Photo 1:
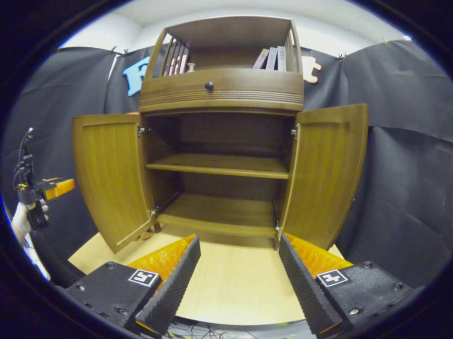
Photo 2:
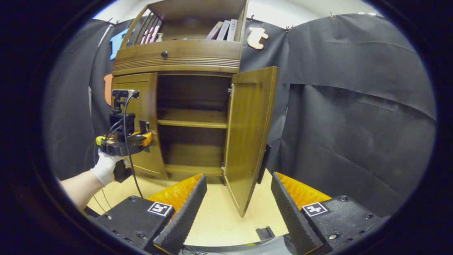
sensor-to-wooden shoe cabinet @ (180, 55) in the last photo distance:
34.4 cm.
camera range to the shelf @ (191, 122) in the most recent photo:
44.2 cm.
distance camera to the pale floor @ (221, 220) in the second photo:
33.7 cm.
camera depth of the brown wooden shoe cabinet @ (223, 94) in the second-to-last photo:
37.3 cm.
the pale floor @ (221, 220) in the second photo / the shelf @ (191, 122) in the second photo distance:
40.3 cm.
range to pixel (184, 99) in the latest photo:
65.9 cm.
